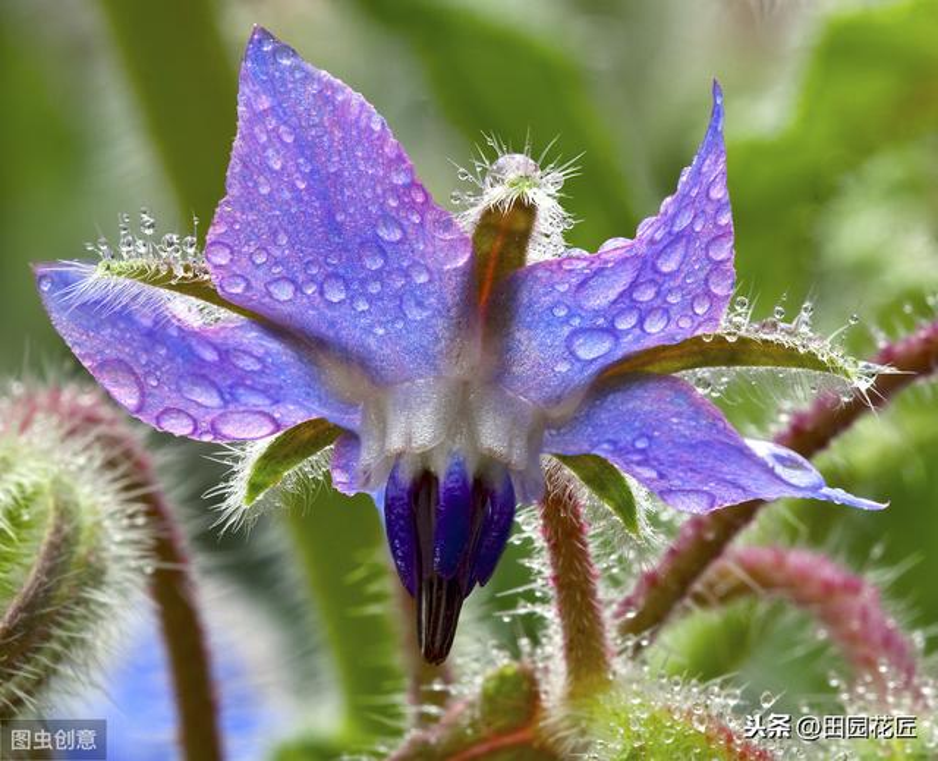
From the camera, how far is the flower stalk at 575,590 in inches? 3.2 inches.
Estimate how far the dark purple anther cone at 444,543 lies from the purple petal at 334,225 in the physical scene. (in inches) 0.4 inches.
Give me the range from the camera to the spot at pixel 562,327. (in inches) 2.9 inches.
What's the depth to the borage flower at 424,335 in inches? 3.0 inches.
